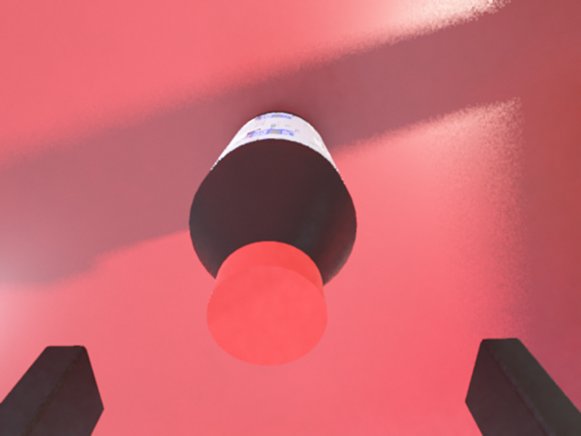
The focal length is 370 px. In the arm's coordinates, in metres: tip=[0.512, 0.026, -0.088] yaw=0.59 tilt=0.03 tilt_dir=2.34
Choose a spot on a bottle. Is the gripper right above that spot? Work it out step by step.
Bottle: pixel (277, 206)
Where the gripper would land: (285, 341)
Gap right in the picture: about -0.002 m
Gap up in the picture: about 0.027 m
Picture right, in the arm's axes = (cos(yaw), sin(yaw)) = (cos(0.59), sin(0.59)) = (0.831, 0.556)
Picture up, in the arm's axes = (-sin(yaw), cos(yaw)) = (-0.556, 0.831)
Move = gap right * picture right + gap up * picture up = -0.002 * (0.831, 0.556) + 0.027 * (-0.556, 0.831) = (-0.017, 0.021) m
Target = tip + move = (0.512, 0.026) + (-0.017, 0.021) = (0.495, 0.047) m
Length of the move = sqrt((-0.017)^2 + 0.021^2) = 0.027 m
Lined up (within 0.02 m)? 0.027 >= 0.02, so no
